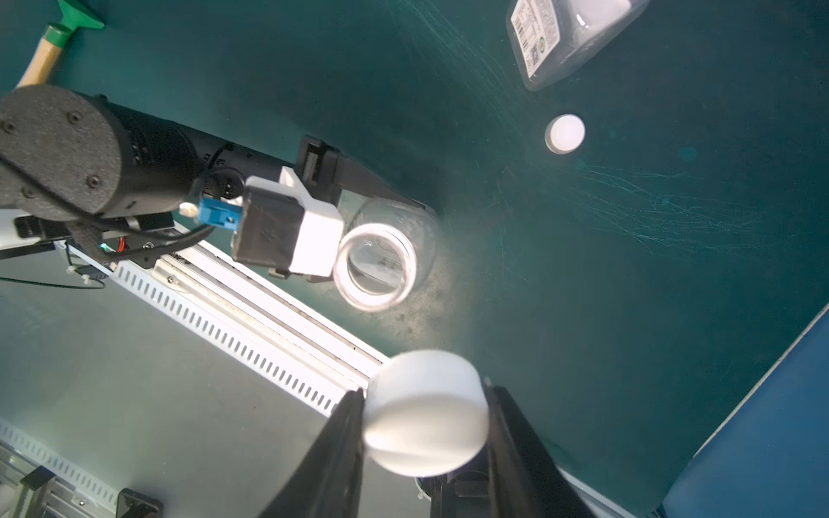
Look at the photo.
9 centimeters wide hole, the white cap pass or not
Yes.
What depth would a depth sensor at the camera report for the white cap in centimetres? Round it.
8
